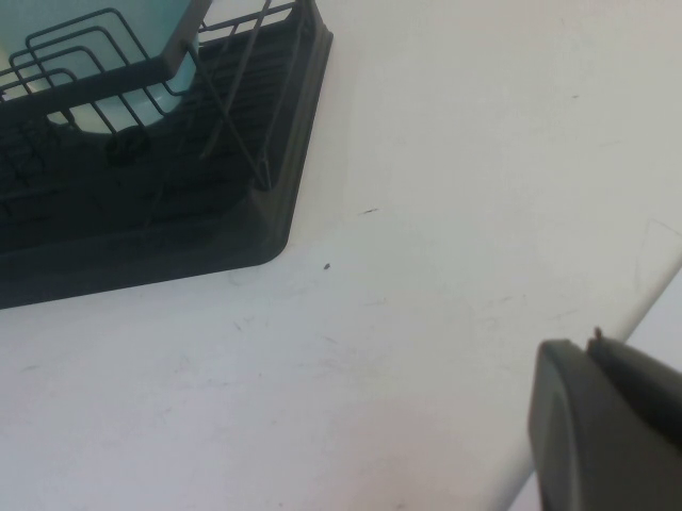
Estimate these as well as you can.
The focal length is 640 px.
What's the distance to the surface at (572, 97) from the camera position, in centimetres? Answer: Around 38.5 cm.
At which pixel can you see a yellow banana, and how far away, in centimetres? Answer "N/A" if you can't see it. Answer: N/A
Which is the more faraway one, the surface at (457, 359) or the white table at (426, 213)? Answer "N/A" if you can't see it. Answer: The white table at (426, 213), it's more distant.
